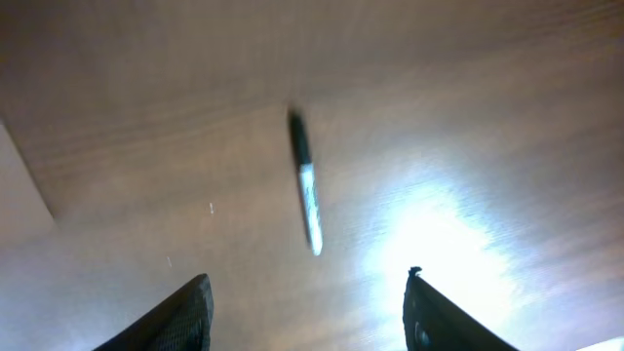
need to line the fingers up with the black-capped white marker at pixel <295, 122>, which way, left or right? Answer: left
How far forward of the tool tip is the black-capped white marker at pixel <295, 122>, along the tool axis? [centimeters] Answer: around 21.1 centimetres
